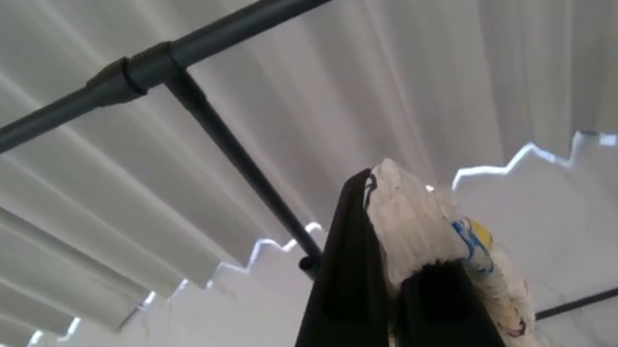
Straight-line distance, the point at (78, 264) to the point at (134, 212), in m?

0.34 m

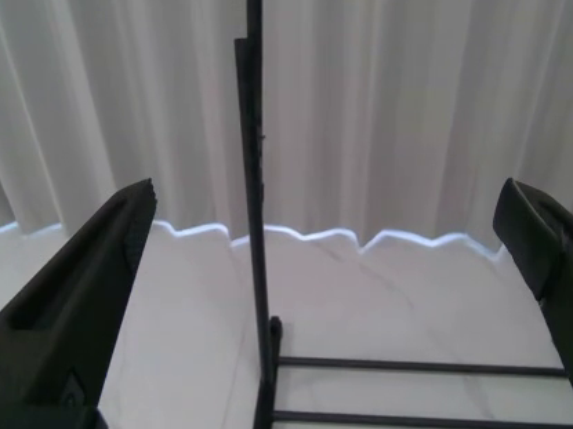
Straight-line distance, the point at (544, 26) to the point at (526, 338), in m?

0.78 m

